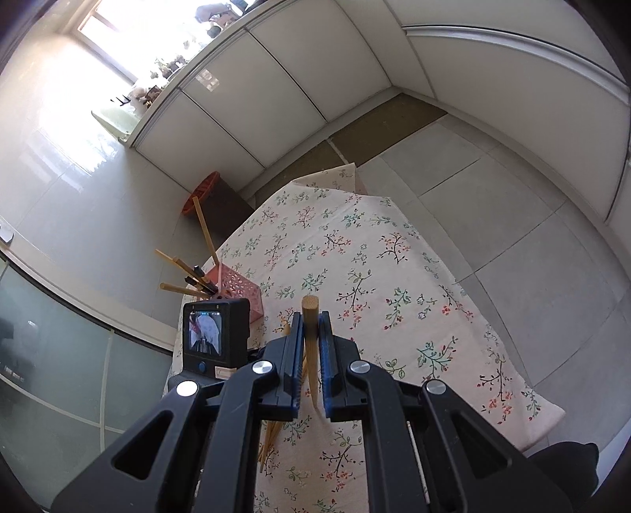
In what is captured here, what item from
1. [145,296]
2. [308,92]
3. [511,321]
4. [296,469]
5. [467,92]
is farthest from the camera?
[308,92]

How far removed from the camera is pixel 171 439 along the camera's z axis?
0.134 feet

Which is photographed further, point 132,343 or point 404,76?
point 404,76

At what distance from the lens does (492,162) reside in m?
0.542

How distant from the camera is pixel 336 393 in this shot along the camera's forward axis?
6.9 cm

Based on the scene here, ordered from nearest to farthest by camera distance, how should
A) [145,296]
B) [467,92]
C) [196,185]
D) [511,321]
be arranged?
[511,321] → [467,92] → [145,296] → [196,185]

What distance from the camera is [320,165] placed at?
1067 mm

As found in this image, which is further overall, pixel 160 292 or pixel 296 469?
pixel 160 292

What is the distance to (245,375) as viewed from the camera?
0.236 feet

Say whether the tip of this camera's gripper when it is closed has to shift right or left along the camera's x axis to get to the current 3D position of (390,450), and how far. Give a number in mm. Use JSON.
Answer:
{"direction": "right", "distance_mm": 17}

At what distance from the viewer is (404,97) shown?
0.963 metres

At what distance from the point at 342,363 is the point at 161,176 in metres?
1.337

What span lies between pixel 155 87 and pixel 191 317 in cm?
177.2

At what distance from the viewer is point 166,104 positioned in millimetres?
810

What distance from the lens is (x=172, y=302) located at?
2.610ft

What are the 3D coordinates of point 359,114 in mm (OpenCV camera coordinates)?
(249, -756, 1073)

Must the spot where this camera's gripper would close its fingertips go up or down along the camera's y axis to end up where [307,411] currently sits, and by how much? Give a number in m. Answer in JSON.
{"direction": "down", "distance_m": 0.161}

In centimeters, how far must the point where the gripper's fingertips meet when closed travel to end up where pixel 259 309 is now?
30.6

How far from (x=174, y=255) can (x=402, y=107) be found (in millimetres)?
1239

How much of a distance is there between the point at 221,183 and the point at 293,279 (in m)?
0.807

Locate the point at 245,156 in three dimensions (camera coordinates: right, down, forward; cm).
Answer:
(-33.5, -53.7, 113.2)

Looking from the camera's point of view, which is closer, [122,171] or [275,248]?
[275,248]

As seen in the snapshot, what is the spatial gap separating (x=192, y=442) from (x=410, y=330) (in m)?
0.258

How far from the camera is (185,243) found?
100.9 centimetres

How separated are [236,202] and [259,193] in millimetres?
231

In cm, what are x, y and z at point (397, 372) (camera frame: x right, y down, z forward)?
(9.7, 12.5, 24.0)

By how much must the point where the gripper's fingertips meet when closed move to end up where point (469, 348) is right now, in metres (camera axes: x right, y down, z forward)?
(0.164, 0.055, 0.074)
